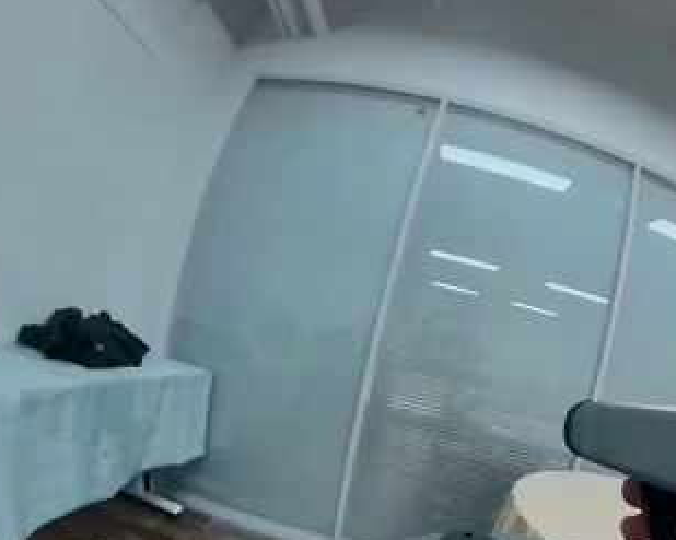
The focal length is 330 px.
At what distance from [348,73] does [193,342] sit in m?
1.634

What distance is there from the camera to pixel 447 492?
1.224m

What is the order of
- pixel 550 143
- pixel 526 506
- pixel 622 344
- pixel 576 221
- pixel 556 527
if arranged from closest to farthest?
pixel 556 527 < pixel 526 506 < pixel 622 344 < pixel 576 221 < pixel 550 143

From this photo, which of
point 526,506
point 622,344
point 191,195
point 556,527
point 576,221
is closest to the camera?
point 556,527

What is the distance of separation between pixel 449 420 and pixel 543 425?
1.501 feet

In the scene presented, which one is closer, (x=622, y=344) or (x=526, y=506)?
(x=526, y=506)

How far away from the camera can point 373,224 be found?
1624mm

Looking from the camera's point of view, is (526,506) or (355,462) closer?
(526,506)

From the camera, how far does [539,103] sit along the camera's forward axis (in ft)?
5.236

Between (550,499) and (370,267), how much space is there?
1.213 m

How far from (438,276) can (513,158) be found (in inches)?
28.86

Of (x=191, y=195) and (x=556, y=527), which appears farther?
(x=191, y=195)

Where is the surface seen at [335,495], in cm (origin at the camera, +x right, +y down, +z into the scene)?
(-7.7, 104.1, 136.8)

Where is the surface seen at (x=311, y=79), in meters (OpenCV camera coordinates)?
(-0.194, -1.061, 1.921)

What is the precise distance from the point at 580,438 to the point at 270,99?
7.248 feet

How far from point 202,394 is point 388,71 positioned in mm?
1920

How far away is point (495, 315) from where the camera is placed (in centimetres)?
136.6

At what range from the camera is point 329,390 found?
1.490 meters

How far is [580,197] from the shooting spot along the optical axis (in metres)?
1.404

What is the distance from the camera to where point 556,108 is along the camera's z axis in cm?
156.7

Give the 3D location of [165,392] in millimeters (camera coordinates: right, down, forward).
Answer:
(-752, 461, 1363)

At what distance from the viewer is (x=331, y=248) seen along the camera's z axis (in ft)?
5.406

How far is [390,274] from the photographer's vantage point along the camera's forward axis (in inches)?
60.50
